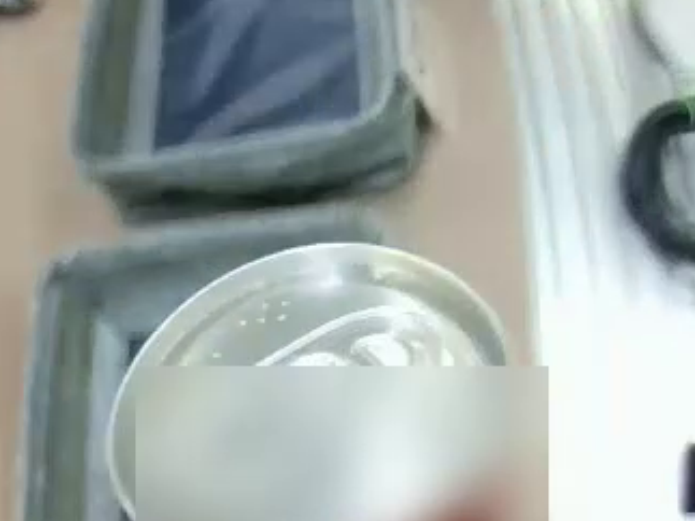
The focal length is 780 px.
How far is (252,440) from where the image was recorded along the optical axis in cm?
9.4

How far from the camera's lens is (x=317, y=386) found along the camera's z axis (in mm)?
97

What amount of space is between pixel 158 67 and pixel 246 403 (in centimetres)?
55.3

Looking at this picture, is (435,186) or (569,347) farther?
(569,347)

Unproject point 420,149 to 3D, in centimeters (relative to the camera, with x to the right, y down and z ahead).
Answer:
(5.2, -7.7, 54.3)

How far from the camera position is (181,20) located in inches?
24.32

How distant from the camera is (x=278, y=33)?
1.948ft

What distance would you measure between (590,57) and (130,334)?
49.1cm

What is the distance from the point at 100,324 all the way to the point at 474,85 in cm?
31.3

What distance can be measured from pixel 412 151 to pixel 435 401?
45.7cm

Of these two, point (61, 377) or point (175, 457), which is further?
point (61, 377)

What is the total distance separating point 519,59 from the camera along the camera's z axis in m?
0.72

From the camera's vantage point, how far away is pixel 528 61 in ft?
2.35

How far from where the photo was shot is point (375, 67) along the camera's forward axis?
56.0 cm

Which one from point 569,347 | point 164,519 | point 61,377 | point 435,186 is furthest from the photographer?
point 569,347

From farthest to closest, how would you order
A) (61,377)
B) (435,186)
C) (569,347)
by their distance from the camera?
(569,347) → (435,186) → (61,377)

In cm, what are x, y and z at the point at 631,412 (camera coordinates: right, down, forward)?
(22.8, 11.6, 58.6)

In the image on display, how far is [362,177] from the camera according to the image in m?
0.50

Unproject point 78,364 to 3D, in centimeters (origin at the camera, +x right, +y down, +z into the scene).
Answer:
(-17.1, 6.6, 47.4)

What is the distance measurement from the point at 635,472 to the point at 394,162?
305 mm

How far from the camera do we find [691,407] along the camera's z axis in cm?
57.5

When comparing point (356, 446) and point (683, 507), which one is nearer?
point (356, 446)

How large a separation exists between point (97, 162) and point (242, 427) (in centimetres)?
42.2
